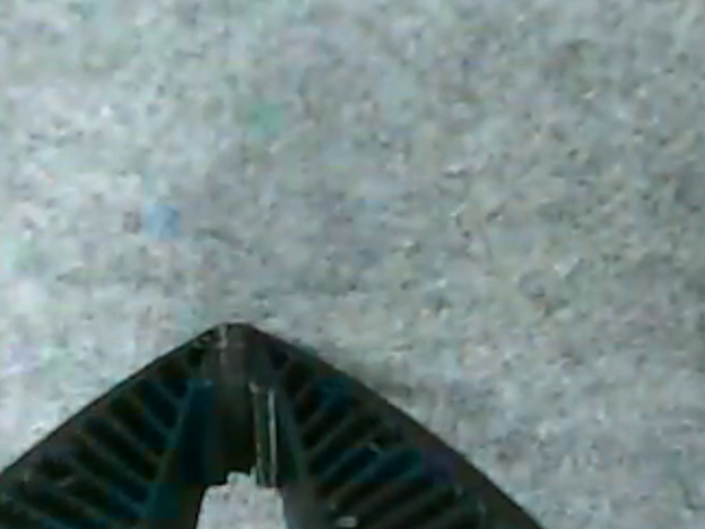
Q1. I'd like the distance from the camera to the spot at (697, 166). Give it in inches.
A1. About 5.4 in

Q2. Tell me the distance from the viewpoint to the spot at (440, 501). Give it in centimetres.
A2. About 11.4 cm

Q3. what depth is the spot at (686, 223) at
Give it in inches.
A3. About 5.5 in

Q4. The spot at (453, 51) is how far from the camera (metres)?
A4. About 0.129 m

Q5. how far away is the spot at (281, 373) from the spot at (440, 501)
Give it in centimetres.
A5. About 2.9 cm

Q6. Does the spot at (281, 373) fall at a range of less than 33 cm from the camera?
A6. Yes

